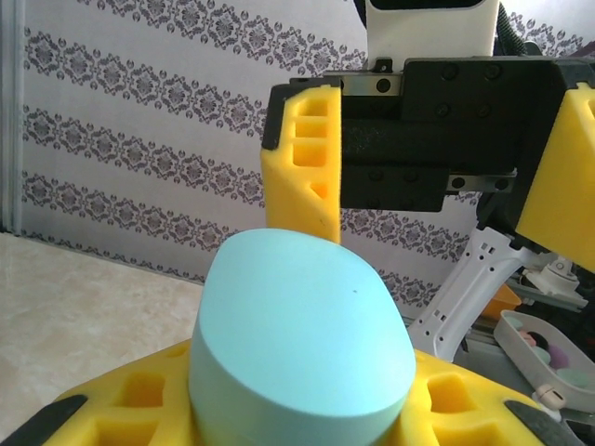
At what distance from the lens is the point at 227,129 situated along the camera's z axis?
697 millimetres

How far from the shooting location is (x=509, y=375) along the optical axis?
2.530 ft

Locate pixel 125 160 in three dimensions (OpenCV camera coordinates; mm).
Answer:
(-329, -130, 721)

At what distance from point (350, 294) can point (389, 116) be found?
0.393 feet

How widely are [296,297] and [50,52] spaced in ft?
2.583

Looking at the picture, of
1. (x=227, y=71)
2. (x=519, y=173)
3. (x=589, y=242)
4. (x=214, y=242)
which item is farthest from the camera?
(x=214, y=242)

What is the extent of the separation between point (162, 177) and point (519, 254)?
625 mm

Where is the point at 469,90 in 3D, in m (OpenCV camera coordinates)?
(0.072, -0.055, 0.146)

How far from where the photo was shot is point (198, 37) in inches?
24.98

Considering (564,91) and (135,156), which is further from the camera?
(135,156)

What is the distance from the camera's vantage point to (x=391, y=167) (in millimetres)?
168

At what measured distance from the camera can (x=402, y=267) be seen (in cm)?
81.3

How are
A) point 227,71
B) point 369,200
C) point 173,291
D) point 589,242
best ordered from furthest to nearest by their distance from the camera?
point 173,291 > point 227,71 > point 369,200 > point 589,242

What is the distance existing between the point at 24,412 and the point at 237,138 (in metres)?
0.520

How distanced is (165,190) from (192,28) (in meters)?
0.306

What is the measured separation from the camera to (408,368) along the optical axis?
63 millimetres

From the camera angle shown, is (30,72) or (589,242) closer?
(589,242)

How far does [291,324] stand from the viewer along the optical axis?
6.2 cm

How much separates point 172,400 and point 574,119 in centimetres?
14.0

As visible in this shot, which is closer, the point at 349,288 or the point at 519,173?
the point at 349,288

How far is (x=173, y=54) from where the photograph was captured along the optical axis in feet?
2.117

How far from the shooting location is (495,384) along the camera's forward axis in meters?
0.068

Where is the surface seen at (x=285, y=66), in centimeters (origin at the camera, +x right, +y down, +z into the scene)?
(-1.0, -28.6, 65.3)
